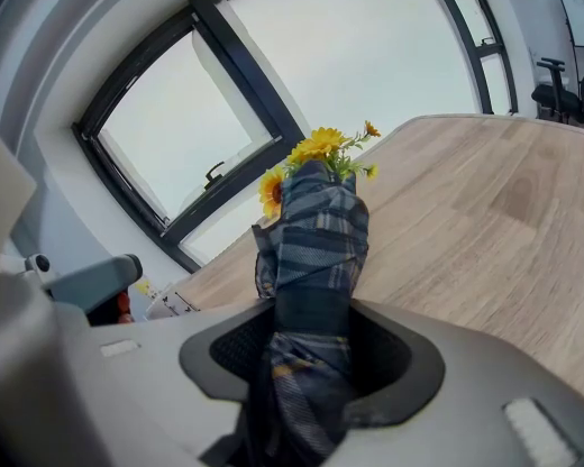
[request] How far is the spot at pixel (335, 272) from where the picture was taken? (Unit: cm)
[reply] 9.3
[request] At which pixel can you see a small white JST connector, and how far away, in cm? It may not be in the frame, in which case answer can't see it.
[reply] can't see it
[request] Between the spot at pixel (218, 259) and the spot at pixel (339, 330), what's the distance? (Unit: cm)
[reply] 59.3
